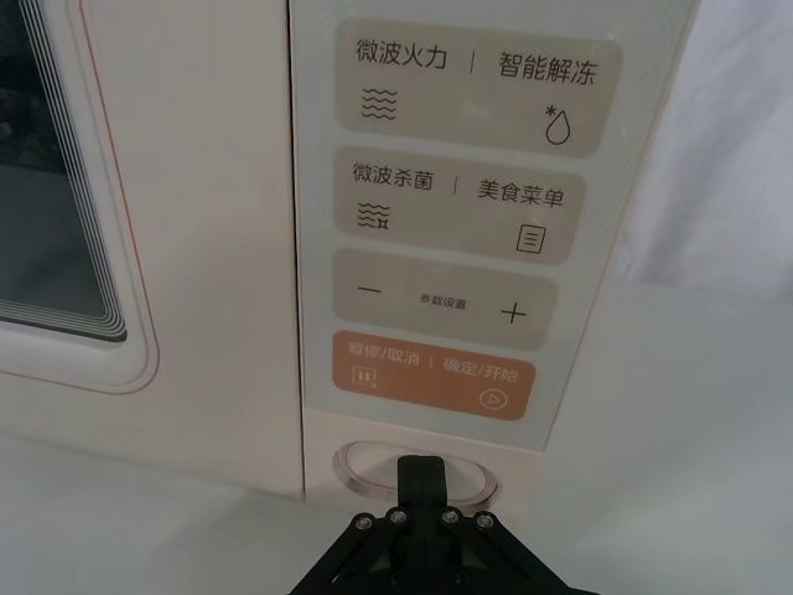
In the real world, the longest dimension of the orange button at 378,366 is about 5.8 centimetres.
